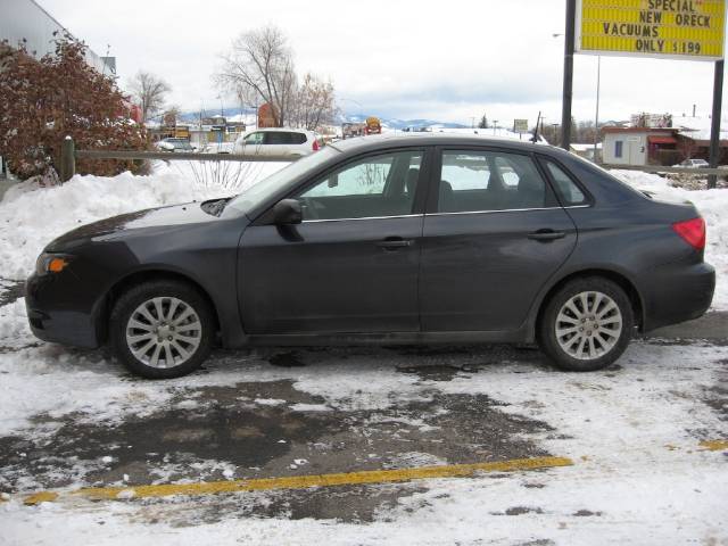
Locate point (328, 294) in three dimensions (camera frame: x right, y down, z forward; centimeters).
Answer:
(-24, 14, 496)

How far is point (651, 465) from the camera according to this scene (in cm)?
376

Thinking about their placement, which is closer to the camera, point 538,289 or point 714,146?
point 538,289

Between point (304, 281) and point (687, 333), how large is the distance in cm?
348

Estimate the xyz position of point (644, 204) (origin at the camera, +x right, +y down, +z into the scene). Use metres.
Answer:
(2.00, -0.49, 5.31)

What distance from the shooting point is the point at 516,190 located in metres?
5.20

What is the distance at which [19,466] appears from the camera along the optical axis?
3701 millimetres

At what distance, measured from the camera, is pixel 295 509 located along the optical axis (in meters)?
3.31

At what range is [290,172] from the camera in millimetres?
5484

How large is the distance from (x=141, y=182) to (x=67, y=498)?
26.8ft

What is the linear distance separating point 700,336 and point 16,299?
6.12m

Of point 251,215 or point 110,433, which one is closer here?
point 110,433

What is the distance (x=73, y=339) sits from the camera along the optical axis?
4.95 m

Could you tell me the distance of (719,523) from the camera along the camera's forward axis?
3188mm

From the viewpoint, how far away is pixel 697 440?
407 cm

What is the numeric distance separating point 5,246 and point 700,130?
68.1 m

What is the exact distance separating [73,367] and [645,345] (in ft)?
14.3

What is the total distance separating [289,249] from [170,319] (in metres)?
0.92

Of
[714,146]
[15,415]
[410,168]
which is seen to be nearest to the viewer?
[15,415]

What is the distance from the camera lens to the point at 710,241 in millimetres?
9445

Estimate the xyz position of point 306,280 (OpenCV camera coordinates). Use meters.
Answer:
(-0.38, 0.05, 4.94)

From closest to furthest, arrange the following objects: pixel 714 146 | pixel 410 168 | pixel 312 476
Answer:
pixel 312 476
pixel 410 168
pixel 714 146

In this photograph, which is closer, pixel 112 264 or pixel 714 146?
pixel 112 264
